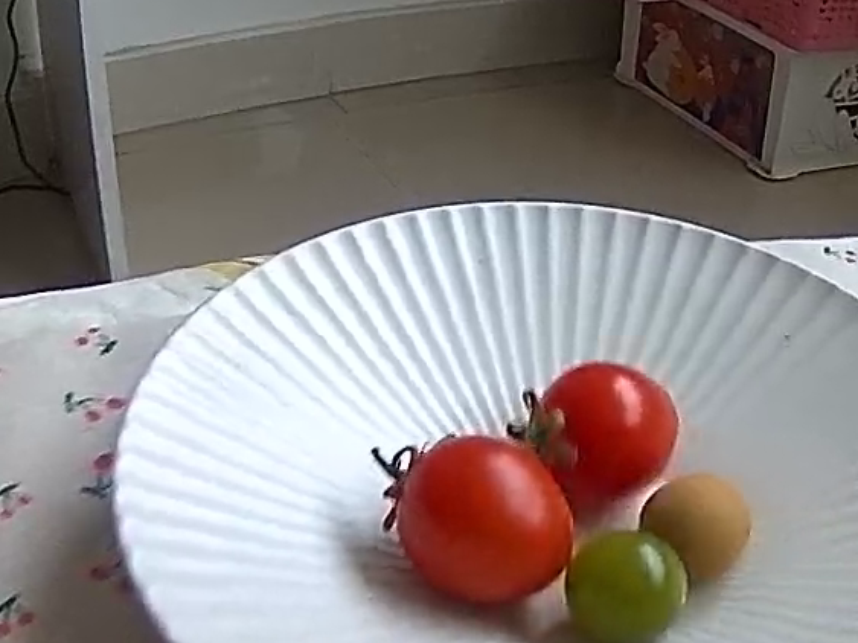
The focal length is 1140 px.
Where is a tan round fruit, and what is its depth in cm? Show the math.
Location: (704, 515)
Endpoints: (666, 483), (737, 558)
Size in the image = sqrt((737 - 666)^2 + (558 - 483)^2) = 103 px
Physical size: about 2.5 cm
Depth = focal length * physical size / size in the image = 1140 * 2.5 / 103 = 27.7 cm
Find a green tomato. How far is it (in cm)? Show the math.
Location: (628, 585)
Endpoints: (564, 589), (686, 589)
Size in the image = 686 - 564 = 122 px
Physical size: about 2.7 cm
Depth = focal length * physical size / size in the image = 1140 * 2.7 / 122 = 25.2 cm
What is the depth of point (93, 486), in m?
0.288
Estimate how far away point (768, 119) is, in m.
1.178
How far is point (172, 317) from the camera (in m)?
0.342
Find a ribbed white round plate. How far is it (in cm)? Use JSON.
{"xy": [390, 331], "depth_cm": 30.7}
